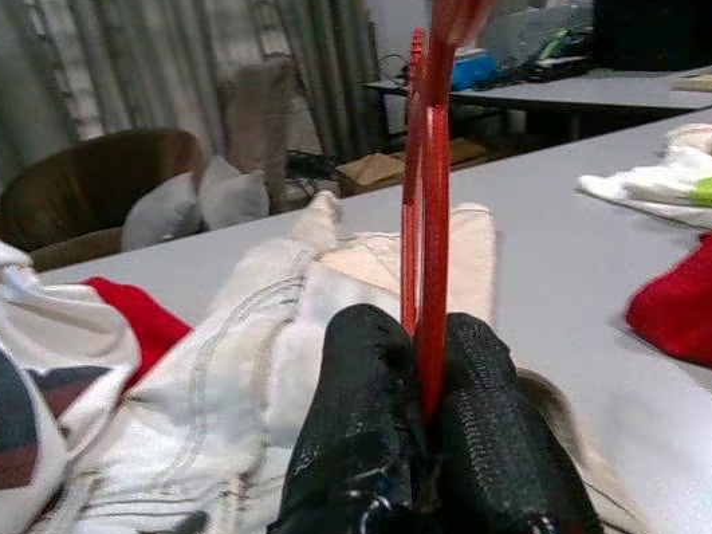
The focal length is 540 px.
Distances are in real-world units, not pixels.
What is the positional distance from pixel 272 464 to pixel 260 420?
0.081 feet

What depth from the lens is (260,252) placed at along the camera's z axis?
374 millimetres

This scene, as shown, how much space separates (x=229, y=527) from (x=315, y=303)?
0.127 metres

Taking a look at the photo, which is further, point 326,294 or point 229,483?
point 326,294

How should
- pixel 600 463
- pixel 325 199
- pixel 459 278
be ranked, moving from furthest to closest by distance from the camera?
pixel 325 199, pixel 459 278, pixel 600 463

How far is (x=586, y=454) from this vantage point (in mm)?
174

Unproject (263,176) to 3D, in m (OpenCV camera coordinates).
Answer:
(-0.215, -0.208, 1.266)

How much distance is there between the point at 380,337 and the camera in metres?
0.076

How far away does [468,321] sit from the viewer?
8.5 centimetres

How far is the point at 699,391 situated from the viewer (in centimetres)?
25.7

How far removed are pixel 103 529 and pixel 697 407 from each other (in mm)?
262

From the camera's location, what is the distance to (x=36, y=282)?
0.271 metres

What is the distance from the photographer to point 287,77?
1.255 meters

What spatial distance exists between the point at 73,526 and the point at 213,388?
7.6 cm

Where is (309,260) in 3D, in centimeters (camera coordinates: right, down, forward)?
(-2.9, -0.3, 33.9)

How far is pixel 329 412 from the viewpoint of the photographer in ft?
0.210

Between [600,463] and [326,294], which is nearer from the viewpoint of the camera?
[600,463]

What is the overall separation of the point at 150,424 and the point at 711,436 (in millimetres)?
254

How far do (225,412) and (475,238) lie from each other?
0.962ft

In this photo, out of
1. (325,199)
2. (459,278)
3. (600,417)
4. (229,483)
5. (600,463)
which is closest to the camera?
(600,463)

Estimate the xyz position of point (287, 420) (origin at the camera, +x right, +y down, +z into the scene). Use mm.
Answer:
(-29, 66, 230)

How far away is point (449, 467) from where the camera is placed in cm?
6.0
